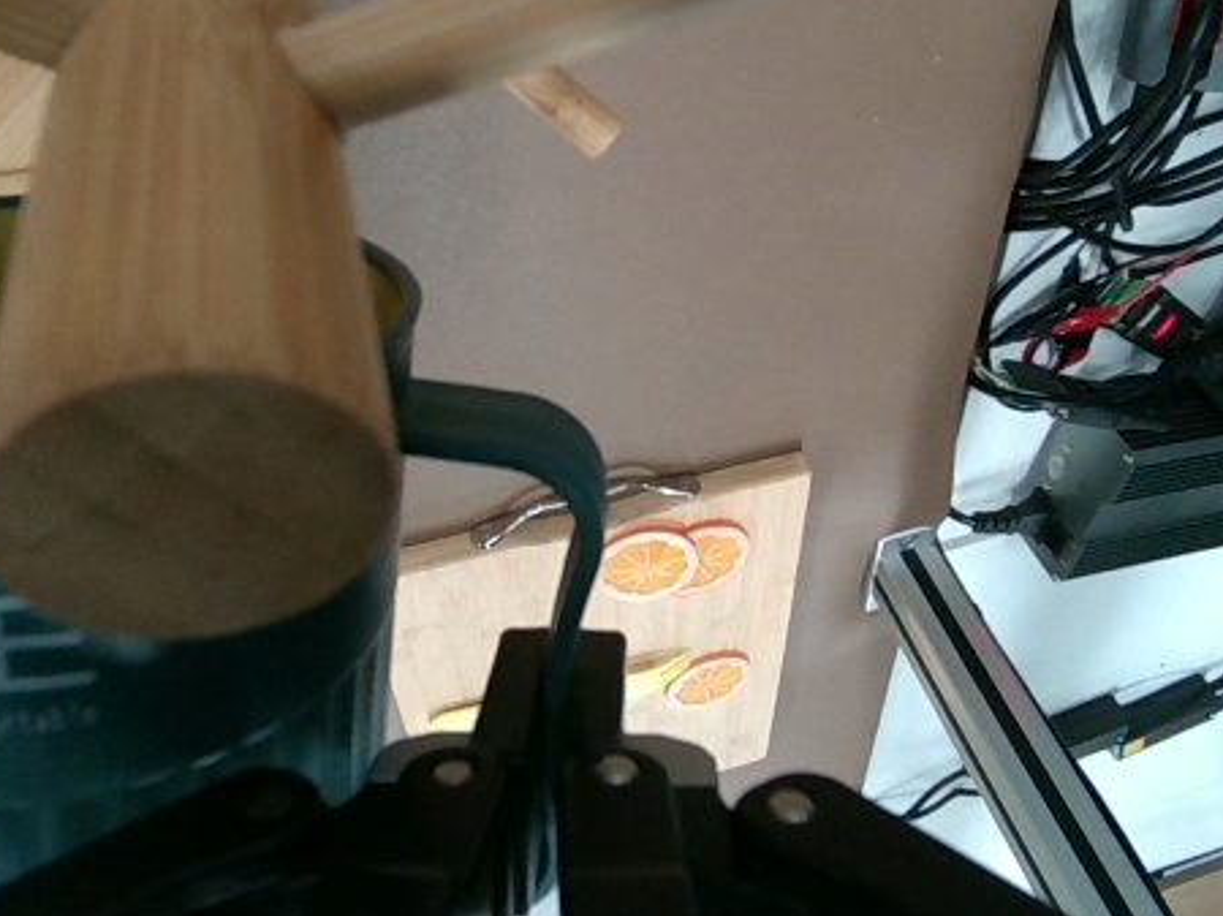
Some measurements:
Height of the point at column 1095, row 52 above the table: 0.0 centimetres
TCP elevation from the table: 25.4 centimetres
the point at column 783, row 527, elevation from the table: 1.8 centimetres
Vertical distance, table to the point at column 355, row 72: 25.2 centimetres
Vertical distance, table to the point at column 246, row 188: 27.0 centimetres
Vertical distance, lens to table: 33.4 centimetres
